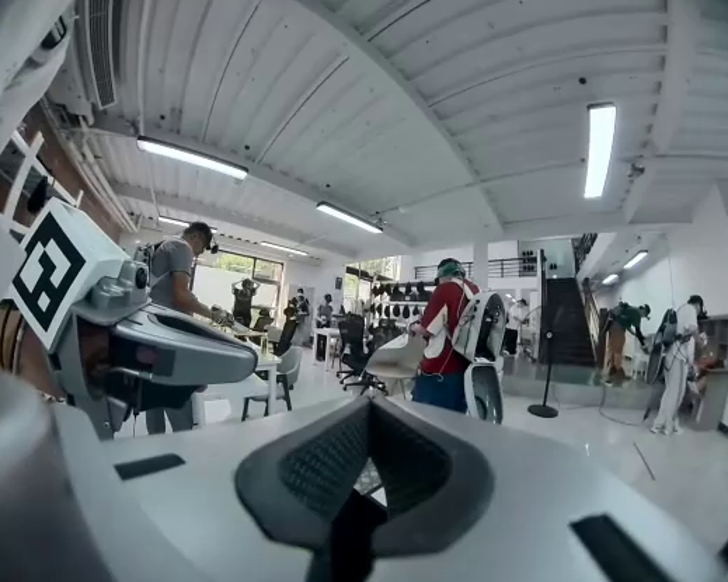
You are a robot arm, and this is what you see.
What's the z-distance of the point at (188,191) from the camera? -> Seen from the camera, the point at (188,191) lies at a depth of 2.85 meters.
how far is it the point at (487,225) to the point at (286,159) -> Measured point to point, the point at (487,225) and the point at (286,159) are 3.36 meters apart.
Please report the distance between the lens and the point at (535,164). -> The point at (535,164) has a depth from the camera of 1.69 meters.
What's the depth of the point at (487,225) in this frame? -> The depth of the point at (487,225) is 3.36 meters.
If you stretched a string from the point at (213,201) straight to the point at (261,154), how long would it be? -> The Euclidean distance from the point at (213,201) to the point at (261,154) measures 1.90 meters.
